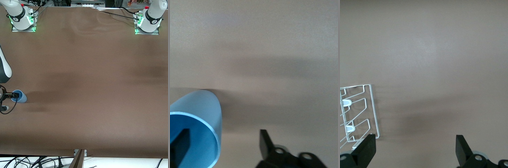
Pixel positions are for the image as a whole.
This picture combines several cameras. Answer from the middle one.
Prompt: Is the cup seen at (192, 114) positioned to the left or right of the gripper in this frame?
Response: left

